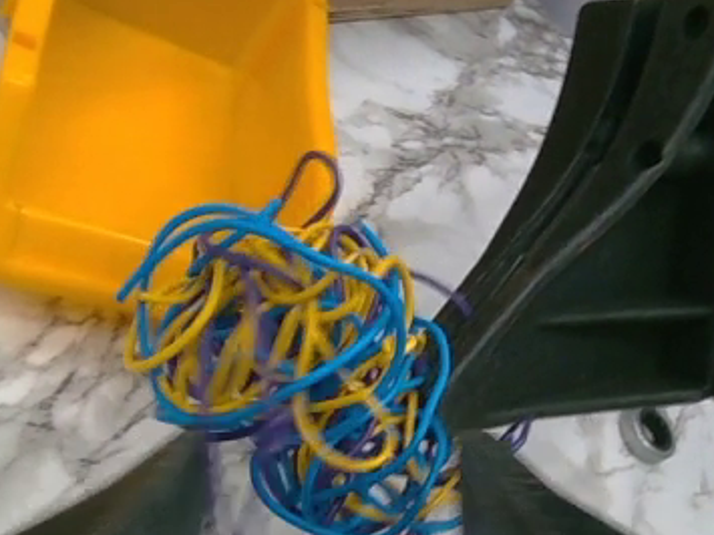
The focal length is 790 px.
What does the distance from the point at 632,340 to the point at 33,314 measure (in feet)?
0.705

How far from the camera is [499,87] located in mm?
595

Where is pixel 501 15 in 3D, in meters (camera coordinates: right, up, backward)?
(0.119, 0.205, -0.667)

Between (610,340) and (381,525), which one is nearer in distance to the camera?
(381,525)

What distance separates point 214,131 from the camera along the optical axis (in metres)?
0.394

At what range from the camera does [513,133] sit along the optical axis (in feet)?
1.864

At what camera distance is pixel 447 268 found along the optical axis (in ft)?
1.458

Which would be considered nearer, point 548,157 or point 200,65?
point 548,157

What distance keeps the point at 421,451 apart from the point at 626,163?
84 millimetres

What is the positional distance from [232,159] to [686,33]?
0.799 ft

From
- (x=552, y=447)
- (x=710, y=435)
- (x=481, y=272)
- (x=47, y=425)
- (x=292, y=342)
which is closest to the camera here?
(x=292, y=342)

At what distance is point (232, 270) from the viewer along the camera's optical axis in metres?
0.165

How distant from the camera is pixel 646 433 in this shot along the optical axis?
0.452 meters

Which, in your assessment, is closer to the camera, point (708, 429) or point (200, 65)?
point (200, 65)

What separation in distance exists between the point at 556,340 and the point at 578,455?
250 millimetres

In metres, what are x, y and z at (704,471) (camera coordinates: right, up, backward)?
(0.214, -0.125, -0.467)

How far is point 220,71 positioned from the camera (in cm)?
41.7

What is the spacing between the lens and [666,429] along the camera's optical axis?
454mm

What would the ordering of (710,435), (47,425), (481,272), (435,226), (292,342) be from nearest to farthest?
(292,342) → (481,272) → (47,425) → (435,226) → (710,435)

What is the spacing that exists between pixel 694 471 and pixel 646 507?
6.3 centimetres

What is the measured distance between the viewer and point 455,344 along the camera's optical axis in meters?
0.183

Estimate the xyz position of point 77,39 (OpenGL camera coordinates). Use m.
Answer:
(-0.127, 0.103, -0.372)

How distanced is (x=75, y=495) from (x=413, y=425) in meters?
0.154
